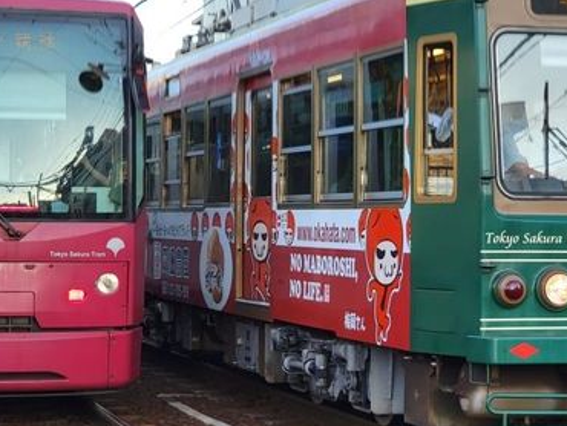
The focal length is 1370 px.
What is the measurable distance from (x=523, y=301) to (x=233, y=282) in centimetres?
439

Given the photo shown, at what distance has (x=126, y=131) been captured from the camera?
10605 mm

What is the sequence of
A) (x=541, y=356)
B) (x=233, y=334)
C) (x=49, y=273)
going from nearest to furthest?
1. (x=541, y=356)
2. (x=49, y=273)
3. (x=233, y=334)

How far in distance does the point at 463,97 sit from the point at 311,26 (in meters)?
2.39

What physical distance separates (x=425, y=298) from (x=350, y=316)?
1.08 m

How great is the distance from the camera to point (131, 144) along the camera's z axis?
1061cm

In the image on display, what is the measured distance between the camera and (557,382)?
27.7 feet

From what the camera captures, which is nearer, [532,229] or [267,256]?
[532,229]

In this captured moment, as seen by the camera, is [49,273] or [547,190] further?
[49,273]

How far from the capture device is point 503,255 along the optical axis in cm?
814

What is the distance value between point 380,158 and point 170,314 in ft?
21.8

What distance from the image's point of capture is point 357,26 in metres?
9.47

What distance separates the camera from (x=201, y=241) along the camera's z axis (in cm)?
1325

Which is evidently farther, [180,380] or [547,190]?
[180,380]

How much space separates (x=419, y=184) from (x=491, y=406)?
4.78ft

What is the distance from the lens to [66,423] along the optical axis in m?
10.9

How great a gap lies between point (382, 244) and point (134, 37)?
2.92 metres

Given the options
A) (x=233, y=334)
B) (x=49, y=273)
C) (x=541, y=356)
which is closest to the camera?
(x=541, y=356)

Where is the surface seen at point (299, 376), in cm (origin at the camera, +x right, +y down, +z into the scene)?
(13, 134, 1124)

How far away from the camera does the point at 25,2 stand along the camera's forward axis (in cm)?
1052

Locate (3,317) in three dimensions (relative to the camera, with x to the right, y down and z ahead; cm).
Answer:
(-207, 78, 1015)

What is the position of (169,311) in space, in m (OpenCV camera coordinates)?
(-1.28, 1.11, 15.39)

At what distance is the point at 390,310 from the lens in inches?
351
